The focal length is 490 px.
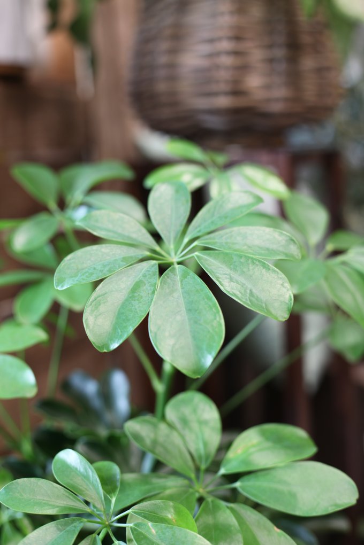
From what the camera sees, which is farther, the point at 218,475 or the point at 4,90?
the point at 4,90

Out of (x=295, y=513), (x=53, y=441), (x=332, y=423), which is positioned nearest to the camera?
(x=295, y=513)

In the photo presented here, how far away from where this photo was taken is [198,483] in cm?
35

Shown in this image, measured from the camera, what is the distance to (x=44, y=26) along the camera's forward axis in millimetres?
872

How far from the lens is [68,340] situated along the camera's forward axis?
1.08 metres

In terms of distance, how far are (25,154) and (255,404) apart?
1.01 m

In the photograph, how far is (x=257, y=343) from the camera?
3.99ft

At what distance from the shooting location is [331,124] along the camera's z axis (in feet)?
4.16

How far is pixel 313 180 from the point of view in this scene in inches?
47.0

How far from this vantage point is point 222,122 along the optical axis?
79 centimetres

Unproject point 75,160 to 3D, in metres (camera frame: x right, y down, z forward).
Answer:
(-0.25, -0.27, 1.16)

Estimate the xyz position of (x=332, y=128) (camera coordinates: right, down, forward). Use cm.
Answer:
(39, -38, 128)

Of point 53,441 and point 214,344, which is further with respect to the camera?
point 53,441

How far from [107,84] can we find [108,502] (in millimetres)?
1165

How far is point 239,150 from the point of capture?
3.12ft

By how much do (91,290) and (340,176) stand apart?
827 millimetres

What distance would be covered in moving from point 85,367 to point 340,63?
0.85 m

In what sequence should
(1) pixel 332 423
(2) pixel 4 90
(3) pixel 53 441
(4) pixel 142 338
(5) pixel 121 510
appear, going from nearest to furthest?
(5) pixel 121 510
(3) pixel 53 441
(2) pixel 4 90
(4) pixel 142 338
(1) pixel 332 423

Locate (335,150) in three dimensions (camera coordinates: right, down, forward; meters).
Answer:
(0.37, -0.29, 1.17)

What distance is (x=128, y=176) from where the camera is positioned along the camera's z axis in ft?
1.71

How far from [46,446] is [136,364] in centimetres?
80

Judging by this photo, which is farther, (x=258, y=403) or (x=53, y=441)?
(x=258, y=403)

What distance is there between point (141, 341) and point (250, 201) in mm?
867
